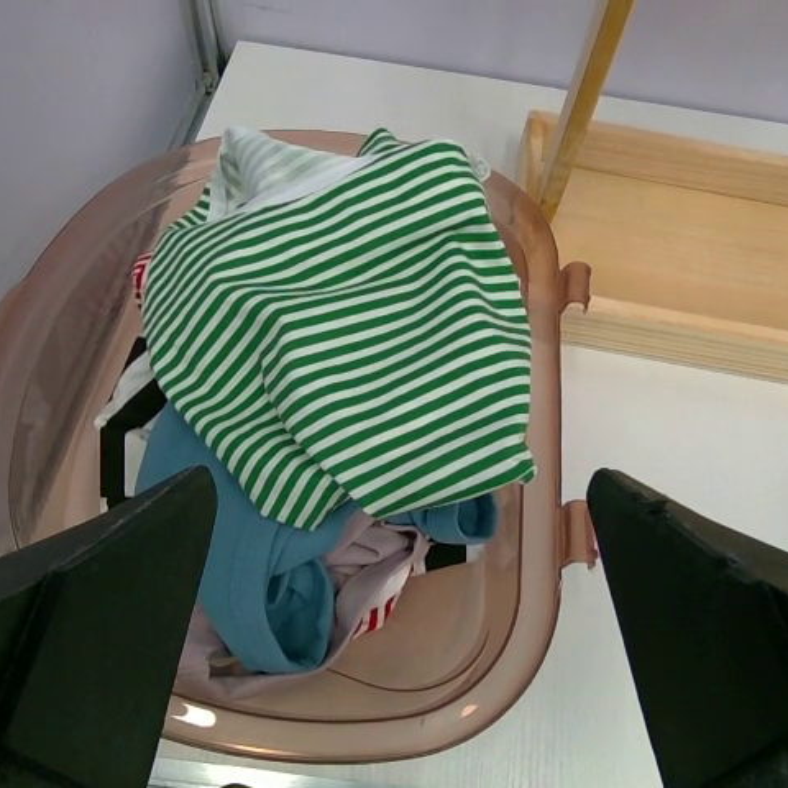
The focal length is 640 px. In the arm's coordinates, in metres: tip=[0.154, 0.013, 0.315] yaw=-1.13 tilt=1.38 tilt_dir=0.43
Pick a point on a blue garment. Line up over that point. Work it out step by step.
Blue garment: at (266, 591)
Spot straight below the gripper: (374, 654)
Offset right in the picture: about -0.061 m
Offset up in the picture: about 0.021 m
Picture right, in the arm's axes = (cos(yaw), sin(yaw)) = (cos(-1.13), sin(-1.13)) = (0.427, -0.904)
Picture up, in the arm's axes = (-sin(yaw), cos(yaw)) = (0.904, 0.427)
Move = offset right * picture right + offset up * picture up = -0.061 * (0.427, -0.904) + 0.021 * (0.904, 0.427) = (-0.007, 0.064) m
New position = tip + move = (0.154, 0.013) + (-0.007, 0.064) = (0.147, 0.077) m
Distance to move = sqrt((-0.007)^2 + 0.064^2) = 0.064 m
Lined up already (within 0.02 m)? 0.064 >= 0.02, so no
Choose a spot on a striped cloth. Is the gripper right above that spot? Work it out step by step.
Striped cloth: at (339, 332)
Spot straight below the gripper: (374, 654)
Offset right in the picture: about -0.028 m
Offset up in the picture: about 0.130 m
Picture right, in the arm's axes = (cos(yaw), sin(yaw)) = (cos(-1.13), sin(-1.13)) = (0.427, -0.904)
Picture up, in the arm's axes = (-sin(yaw), cos(yaw)) = (0.904, 0.427)
Move = offset right * picture right + offset up * picture up = -0.028 * (0.427, -0.904) + 0.130 * (0.904, 0.427) = (0.106, 0.081) m
New position = tip + move = (0.154, 0.013) + (0.106, 0.081) = (0.260, 0.094) m
Distance to move = sqrt(0.106^2 + 0.081^2) = 0.133 m
Lined up (within 0.02 m)? 0.133 >= 0.02, so no
